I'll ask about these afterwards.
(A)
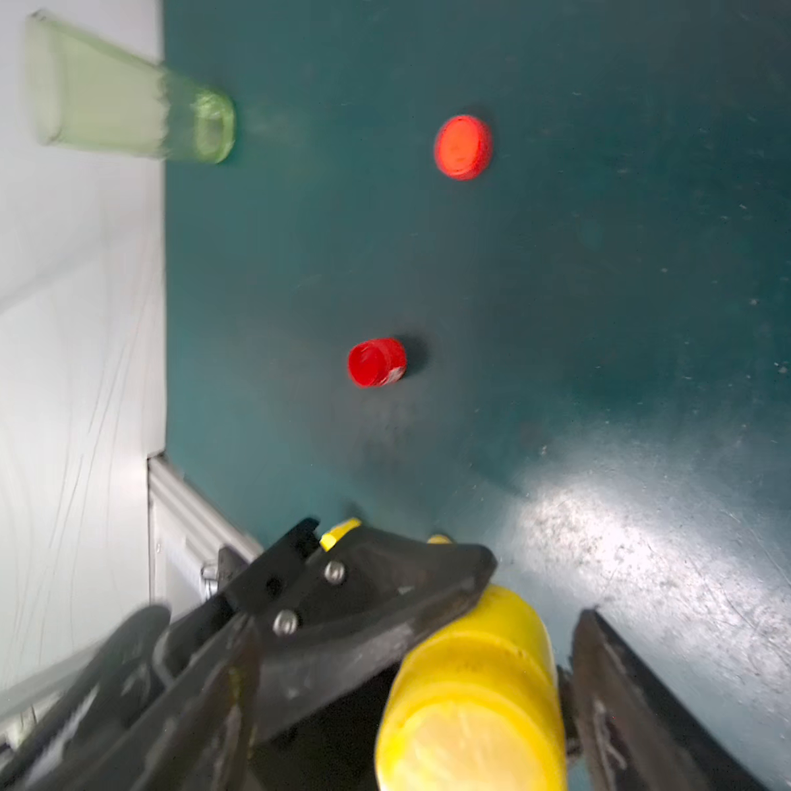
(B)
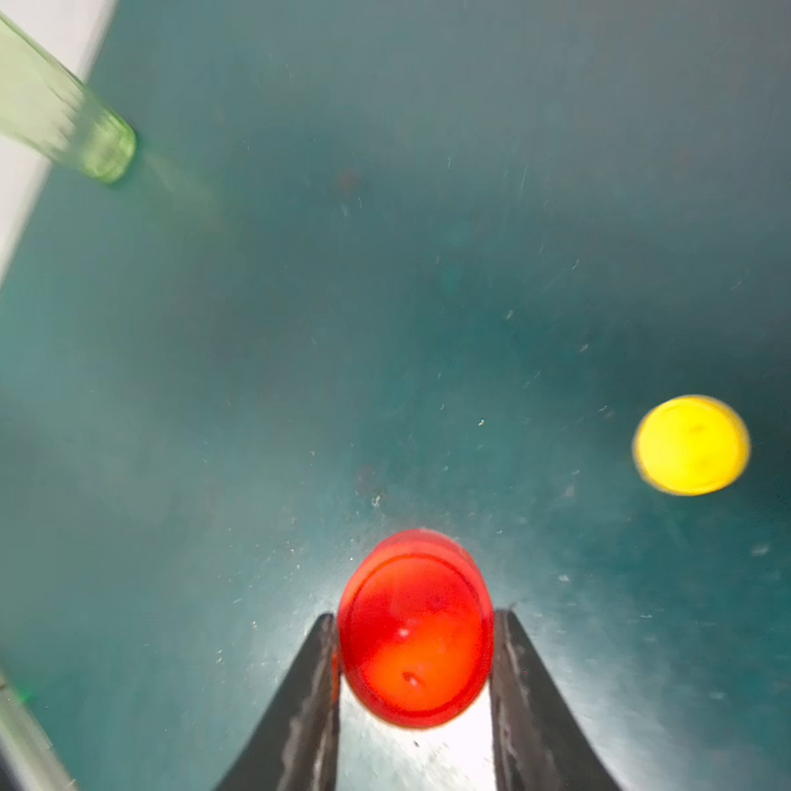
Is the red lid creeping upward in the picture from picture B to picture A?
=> yes
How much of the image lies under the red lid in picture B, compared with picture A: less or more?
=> less
